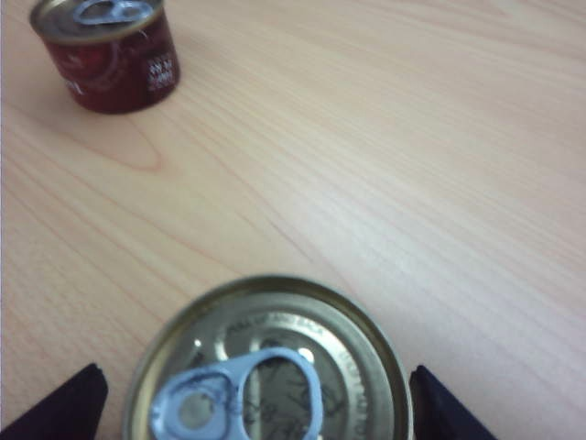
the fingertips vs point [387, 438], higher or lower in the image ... higher
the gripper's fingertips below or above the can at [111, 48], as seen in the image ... below
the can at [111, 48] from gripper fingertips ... 0.15 metres
